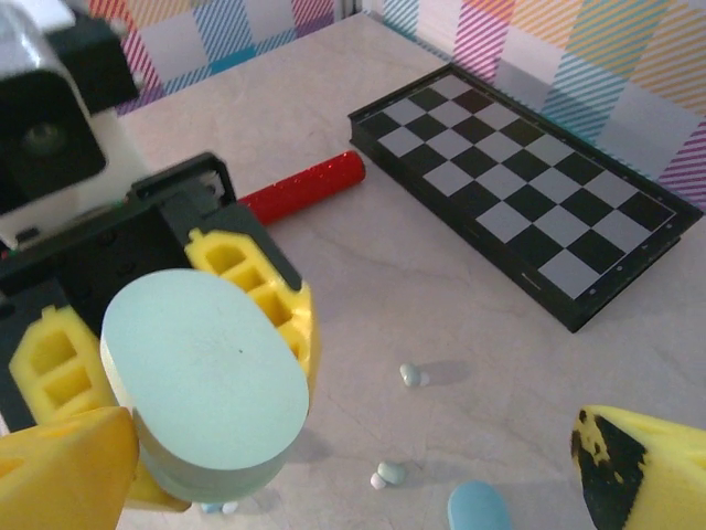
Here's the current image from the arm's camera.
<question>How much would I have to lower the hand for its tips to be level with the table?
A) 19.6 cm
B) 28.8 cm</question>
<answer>B</answer>
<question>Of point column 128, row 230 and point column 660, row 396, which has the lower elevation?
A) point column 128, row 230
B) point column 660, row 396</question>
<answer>B</answer>
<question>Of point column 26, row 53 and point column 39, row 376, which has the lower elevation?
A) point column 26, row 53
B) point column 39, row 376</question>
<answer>B</answer>
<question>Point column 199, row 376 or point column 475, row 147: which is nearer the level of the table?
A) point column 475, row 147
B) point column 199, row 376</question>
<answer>A</answer>
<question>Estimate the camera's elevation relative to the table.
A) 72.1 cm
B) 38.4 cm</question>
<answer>B</answer>
